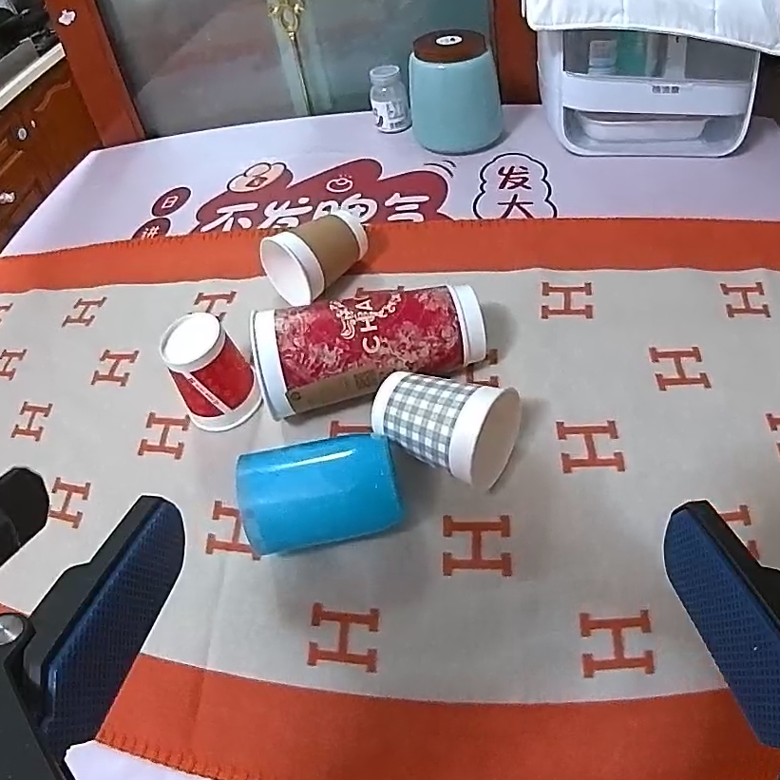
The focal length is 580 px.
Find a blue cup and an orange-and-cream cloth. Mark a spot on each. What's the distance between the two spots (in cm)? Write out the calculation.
Blue cup: pixel (314, 492), depth: about 36.5 cm
Orange-and-cream cloth: pixel (479, 712), depth: about 30.9 cm
Offset across the image: about 16.8 cm
Depth offset = 36.5 - 30.9 = 5.6 cm
Total distance = sqrt(offset across the image^2 + depth offset^2) = sqrt(16.8^2 + 5.6^2) = 17.7 cm
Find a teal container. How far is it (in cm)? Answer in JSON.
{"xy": [452, 72], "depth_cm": 63.0}
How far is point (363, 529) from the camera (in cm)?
37.4
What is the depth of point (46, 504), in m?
0.138
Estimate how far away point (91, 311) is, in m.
0.602
